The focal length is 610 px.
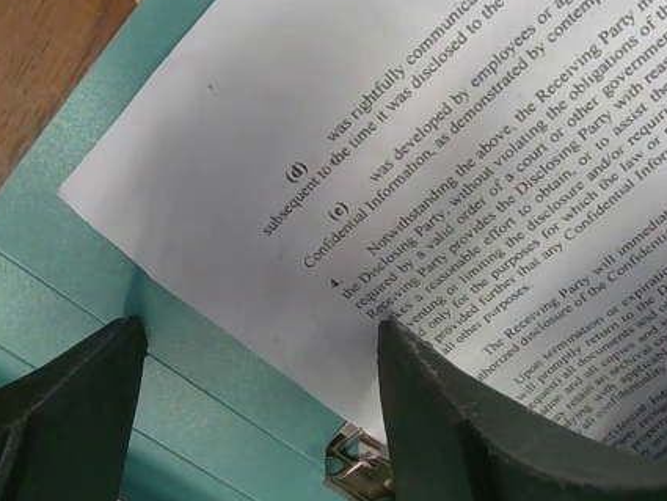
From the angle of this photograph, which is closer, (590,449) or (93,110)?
(590,449)

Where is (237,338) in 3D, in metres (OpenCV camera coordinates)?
(-0.023, 0.021, 0.149)

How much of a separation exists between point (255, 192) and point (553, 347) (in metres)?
0.085

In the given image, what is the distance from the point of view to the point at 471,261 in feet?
0.476

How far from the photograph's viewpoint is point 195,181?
130 mm

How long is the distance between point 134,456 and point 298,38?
0.116 m

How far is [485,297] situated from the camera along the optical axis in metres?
0.150

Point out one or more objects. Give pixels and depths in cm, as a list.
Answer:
- metal clip (366, 471): 17.0 cm

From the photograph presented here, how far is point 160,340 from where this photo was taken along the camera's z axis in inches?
5.78

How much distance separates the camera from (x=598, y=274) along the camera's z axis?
150 mm

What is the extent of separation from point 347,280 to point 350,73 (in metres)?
0.048

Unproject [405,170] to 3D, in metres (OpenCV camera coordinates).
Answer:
(0.015, -0.017, 0.134)

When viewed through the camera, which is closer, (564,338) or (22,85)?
(22,85)

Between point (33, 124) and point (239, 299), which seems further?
point (239, 299)

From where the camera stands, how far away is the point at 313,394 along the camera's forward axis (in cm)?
15.8

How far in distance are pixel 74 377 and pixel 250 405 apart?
0.212 feet

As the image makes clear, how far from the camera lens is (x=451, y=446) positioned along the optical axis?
0.282ft

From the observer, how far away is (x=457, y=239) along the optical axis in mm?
142
